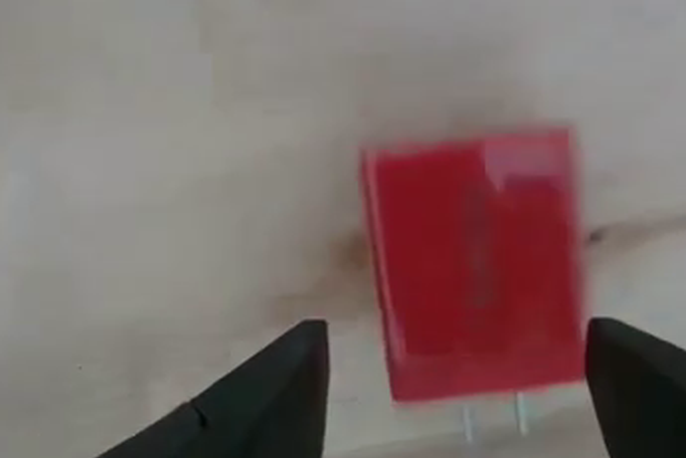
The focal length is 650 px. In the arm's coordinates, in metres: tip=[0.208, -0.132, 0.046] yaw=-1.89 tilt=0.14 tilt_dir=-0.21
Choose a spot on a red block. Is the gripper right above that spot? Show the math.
Red block: at (466, 200)
Spot straight below the gripper: (445, 290)
Error right in the image ≈ 0.004 m
Error up in the image ≈ 0.019 m
Image right, in the arm's axes = (cos(yaw), sin(yaw)) = (cos(-1.89), sin(-1.89)) = (-0.314, -0.949)
Image up, in the arm's axes = (-sin(yaw), cos(yaw)) = (0.949, -0.314)
Move = error right × image right + error up × image up = 0.004 × (-0.314, -0.949) + 0.019 × (0.949, -0.314) = (0.017, -0.010) m
New position = tip + move = (0.208, -0.132) + (0.017, -0.010) = (0.225, -0.142) m
Length of the move = √(0.017² + (-0.010)²) = 0.01972 m
Lined up (within 0.02 m)? 0.01972 < 0.02, so yes
